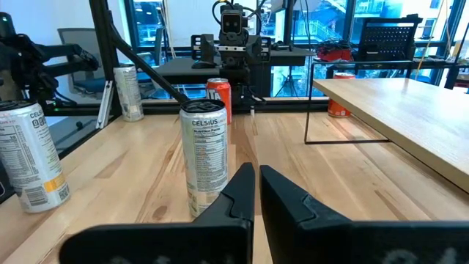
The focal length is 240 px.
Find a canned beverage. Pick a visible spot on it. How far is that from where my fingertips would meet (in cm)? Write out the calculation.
Where the fingertips would meet: at (262, 172), depth ≈ 10.9 cm
Canned beverage: at (202, 113), depth ≈ 26.5 cm
Ahead = object depth - fingertip depth = 26.5 - 10.9 = 15.6 cm
Right of the fingertips ≈ -5.1 cm
Down from the fingertips ≈ -3.9 cm
Straight-line distance = √(ahead² + right² + down²) = √(15.6² + (-5.1)² + (-3.9)²) = 16.9 cm
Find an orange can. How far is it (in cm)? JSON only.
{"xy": [218, 87], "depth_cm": 59.2}
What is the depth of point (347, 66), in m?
2.290
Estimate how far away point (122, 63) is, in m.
0.700
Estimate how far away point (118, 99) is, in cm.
72.6
